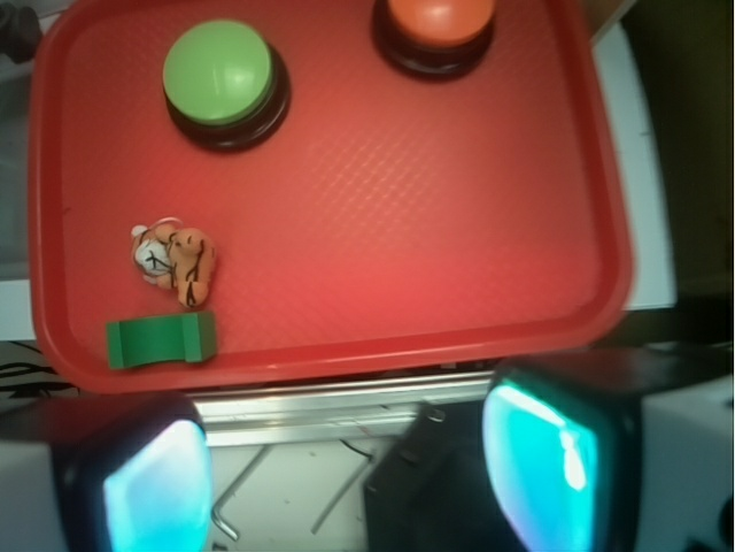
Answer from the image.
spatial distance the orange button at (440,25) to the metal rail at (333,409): 264 mm.
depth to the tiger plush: 231 mm.
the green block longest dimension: 65 mm.
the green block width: 30 mm.
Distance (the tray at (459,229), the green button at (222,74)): 188 mm.
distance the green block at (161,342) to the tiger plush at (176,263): 51 mm.
